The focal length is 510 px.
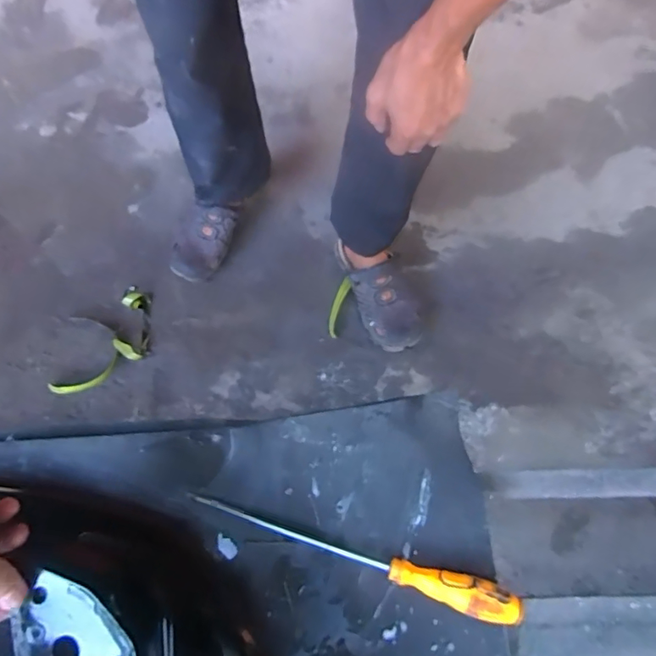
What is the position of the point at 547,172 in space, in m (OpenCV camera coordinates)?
(0.492, -0.348, 1.148)

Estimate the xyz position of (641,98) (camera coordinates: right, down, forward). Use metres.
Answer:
(0.740, -0.541, 1.212)

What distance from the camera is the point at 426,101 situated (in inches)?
21.58

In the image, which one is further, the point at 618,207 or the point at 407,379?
the point at 618,207

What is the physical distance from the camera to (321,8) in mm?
1236

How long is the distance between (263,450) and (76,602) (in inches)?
7.28

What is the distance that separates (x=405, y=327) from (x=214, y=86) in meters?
0.49

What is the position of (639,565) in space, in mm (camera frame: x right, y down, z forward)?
(471, 360, 777)

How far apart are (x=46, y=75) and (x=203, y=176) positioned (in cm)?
64.5

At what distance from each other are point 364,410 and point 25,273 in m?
0.79

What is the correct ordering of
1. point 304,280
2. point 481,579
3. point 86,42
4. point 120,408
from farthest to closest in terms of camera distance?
point 86,42 > point 304,280 > point 120,408 > point 481,579

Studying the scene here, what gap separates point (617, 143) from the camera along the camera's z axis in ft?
3.79

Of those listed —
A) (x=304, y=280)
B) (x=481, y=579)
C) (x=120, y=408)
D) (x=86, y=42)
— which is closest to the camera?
(x=481, y=579)

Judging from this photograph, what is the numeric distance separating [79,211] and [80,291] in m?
0.18

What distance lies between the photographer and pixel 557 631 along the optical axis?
1.433 feet

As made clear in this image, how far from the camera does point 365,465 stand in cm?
47.6

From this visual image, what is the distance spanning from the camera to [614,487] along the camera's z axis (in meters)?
0.49

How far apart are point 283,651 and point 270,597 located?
4.1 centimetres

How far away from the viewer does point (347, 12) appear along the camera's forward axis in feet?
3.94

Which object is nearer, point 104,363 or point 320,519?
point 320,519

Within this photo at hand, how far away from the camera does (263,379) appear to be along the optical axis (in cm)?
89.1

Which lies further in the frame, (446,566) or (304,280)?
(304,280)

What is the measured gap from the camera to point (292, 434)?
1.581ft
